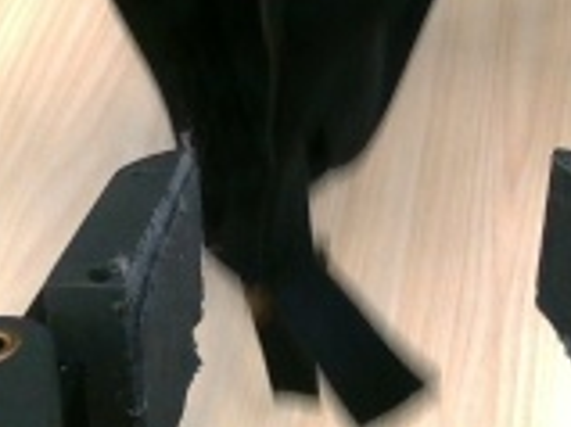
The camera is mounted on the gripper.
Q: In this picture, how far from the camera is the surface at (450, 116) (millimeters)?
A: approx. 347 millimeters
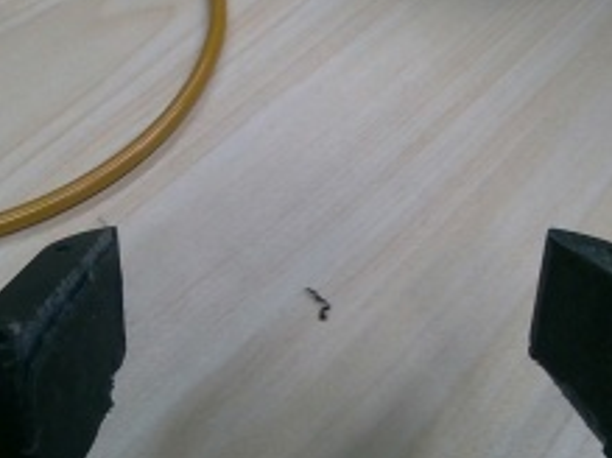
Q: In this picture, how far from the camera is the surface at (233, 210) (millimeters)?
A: approx. 150 millimeters
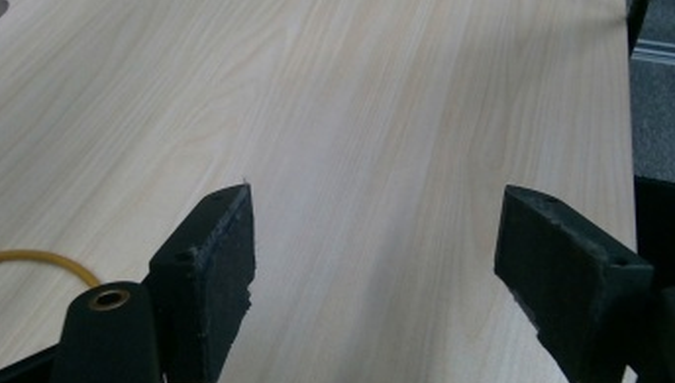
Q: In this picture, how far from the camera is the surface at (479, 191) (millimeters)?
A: approx. 230 millimeters
